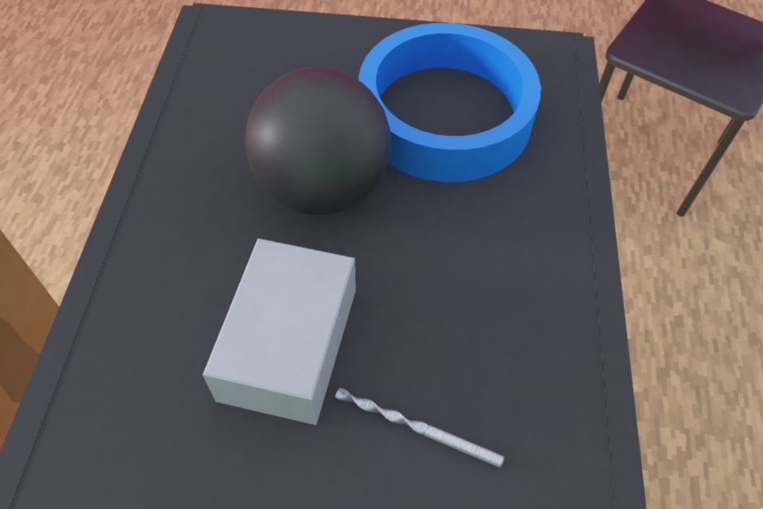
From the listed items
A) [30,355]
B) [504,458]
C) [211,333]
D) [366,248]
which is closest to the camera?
[504,458]

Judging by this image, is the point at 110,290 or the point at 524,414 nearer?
the point at 524,414

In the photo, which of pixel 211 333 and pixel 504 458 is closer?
pixel 504 458

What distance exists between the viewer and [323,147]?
0.284 metres

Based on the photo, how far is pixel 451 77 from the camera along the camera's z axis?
0.390 m

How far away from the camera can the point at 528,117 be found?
1.116 ft

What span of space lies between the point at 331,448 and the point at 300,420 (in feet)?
0.055

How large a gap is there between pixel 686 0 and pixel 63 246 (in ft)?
6.739

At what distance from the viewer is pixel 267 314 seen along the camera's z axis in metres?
0.272

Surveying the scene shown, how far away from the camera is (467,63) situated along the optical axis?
388 millimetres

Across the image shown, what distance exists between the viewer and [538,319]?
0.305 m

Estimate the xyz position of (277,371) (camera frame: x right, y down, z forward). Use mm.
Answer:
(-39, 44, 258)

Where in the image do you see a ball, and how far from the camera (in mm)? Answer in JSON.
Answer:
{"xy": [318, 141], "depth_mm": 283}

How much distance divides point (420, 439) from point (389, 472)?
18 millimetres

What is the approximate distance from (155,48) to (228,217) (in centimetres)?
253.8

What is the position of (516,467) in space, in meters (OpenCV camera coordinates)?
(0.053, 0.083, 0.269)

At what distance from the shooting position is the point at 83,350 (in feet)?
0.961

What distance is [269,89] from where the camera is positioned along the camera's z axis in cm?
29.8
